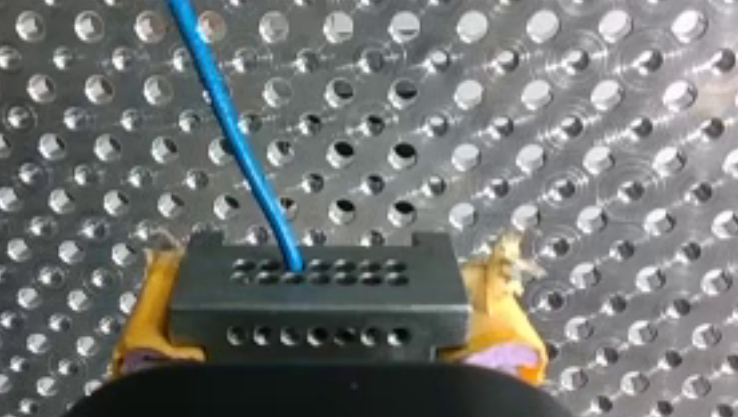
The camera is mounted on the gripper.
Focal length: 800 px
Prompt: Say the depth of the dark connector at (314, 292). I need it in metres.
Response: Roughly 0.117 m

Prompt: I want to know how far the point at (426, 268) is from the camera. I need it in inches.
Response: Roughly 4.9 in

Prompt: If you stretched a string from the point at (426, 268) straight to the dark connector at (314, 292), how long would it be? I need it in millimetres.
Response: Roughly 19 mm

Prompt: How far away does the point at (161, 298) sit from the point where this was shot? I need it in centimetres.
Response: Roughly 12.4 cm

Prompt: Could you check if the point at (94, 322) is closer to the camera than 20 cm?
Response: No

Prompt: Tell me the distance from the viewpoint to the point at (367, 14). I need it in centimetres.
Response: Roughly 24.1 cm

